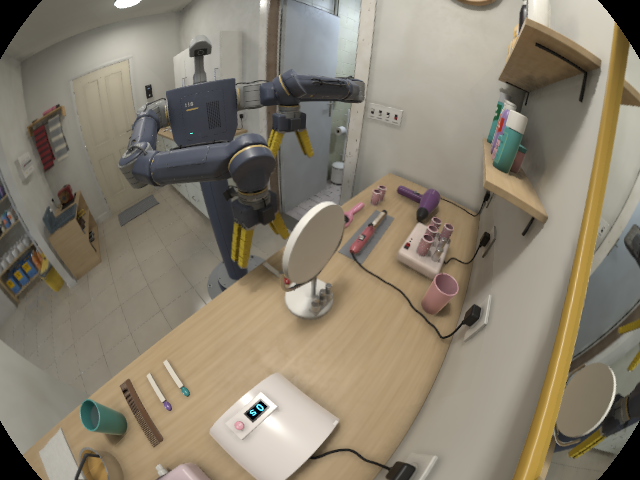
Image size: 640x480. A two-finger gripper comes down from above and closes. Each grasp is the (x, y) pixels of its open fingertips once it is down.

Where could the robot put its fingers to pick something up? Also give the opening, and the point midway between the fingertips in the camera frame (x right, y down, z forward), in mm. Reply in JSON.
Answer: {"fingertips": [[106, 401], [108, 437]], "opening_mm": 82, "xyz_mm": [-428, 360, 181]}

